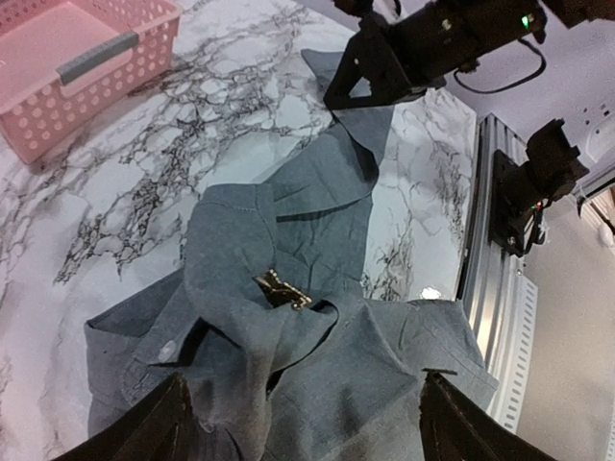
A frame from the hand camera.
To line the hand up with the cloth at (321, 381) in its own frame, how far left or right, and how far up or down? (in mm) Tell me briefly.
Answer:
Shift 11mm to the right and 102mm down.
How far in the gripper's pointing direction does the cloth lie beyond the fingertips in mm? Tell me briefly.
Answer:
About 85mm.
